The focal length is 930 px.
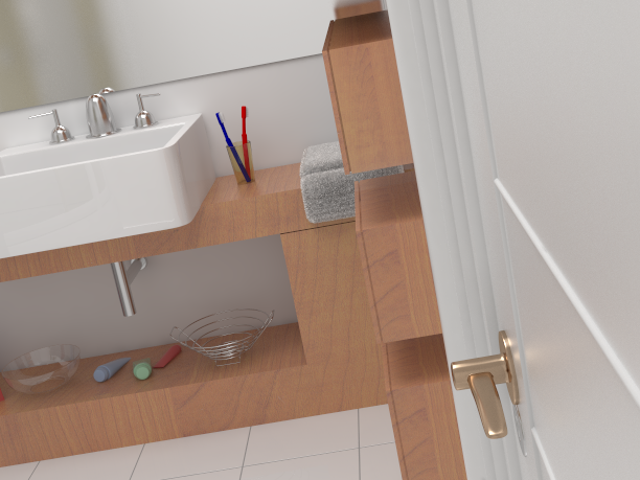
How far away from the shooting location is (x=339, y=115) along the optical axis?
1777 mm

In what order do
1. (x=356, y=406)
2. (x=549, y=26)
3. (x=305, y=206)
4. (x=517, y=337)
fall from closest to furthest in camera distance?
(x=549, y=26), (x=517, y=337), (x=305, y=206), (x=356, y=406)

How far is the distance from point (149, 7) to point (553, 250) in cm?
255

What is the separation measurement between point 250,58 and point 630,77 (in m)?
2.68

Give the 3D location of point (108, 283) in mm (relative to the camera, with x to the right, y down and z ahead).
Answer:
(-709, 145, 3141)

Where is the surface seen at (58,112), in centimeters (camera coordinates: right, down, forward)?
(-84, -41, 297)

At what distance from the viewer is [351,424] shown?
2770 mm

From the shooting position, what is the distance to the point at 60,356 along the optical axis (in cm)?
313

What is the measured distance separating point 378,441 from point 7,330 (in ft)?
4.49

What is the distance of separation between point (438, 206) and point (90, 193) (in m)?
1.72

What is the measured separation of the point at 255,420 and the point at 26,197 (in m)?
0.97

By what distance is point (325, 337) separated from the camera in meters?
2.79

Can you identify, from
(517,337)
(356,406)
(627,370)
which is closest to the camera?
(627,370)

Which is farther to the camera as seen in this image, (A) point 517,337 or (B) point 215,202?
(B) point 215,202

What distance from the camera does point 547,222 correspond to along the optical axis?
504mm

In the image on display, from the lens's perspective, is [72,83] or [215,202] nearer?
[215,202]

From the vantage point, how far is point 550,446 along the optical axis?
2.21ft

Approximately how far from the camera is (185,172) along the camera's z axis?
2.56 m

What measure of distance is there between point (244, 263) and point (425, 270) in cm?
133

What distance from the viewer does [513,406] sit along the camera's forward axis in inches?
33.3

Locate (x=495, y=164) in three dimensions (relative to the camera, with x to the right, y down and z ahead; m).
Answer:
(0.13, -0.06, 0.69)

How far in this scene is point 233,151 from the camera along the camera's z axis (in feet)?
9.19

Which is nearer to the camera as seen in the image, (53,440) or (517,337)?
(517,337)
